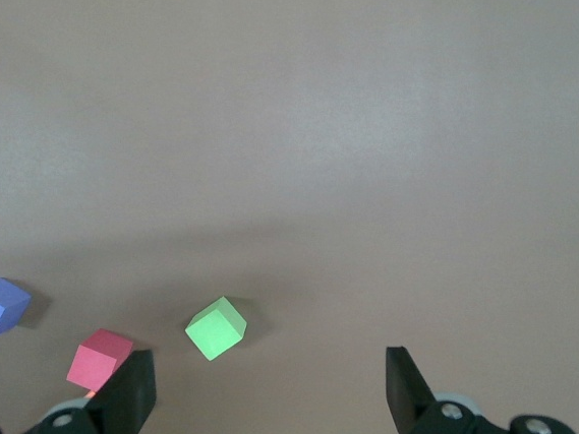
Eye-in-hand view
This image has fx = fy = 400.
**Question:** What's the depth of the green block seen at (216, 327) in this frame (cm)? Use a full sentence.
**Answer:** The camera is separated from the green block seen at (216, 327) by 57.2 cm.

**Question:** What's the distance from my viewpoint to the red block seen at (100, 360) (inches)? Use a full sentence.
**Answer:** In camera coordinates, the red block seen at (100, 360) has a depth of 23.1 in.

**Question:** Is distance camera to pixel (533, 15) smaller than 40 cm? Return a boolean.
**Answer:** False

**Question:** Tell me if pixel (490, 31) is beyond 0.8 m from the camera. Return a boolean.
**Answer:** False

